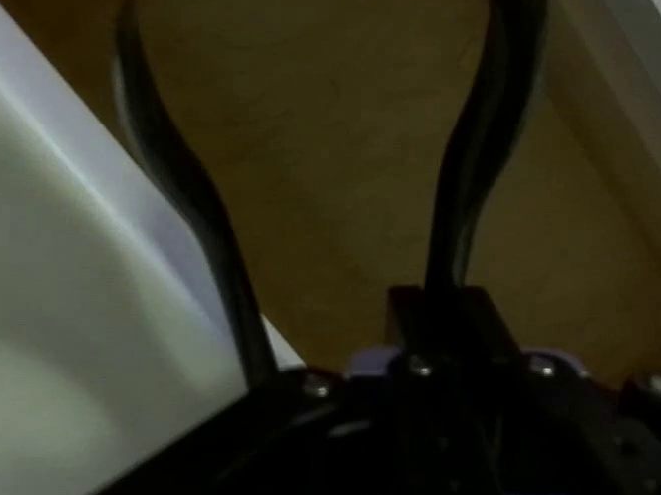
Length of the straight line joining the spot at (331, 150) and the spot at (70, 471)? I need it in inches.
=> They're about 7.8 inches apart.
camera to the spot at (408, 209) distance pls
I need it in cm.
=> Roughly 36.0 centimetres.
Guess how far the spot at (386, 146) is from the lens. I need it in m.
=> Its depth is about 0.348 metres.
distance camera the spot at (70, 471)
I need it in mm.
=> I'd estimate 200 millimetres.
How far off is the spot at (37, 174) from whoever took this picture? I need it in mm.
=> 172 millimetres, roughly.
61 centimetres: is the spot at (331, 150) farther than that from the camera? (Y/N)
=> N.
